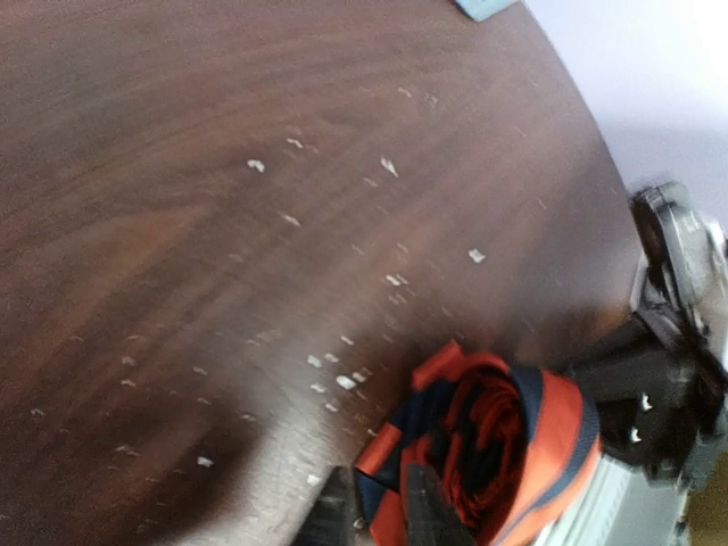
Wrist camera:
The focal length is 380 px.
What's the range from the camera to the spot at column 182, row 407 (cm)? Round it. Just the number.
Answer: 11
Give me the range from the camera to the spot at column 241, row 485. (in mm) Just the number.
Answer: 115
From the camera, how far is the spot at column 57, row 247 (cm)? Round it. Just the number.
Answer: 9
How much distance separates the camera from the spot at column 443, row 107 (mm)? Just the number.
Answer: 214
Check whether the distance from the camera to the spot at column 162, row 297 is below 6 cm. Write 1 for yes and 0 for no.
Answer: 0
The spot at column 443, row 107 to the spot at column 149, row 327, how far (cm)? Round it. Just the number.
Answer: 20
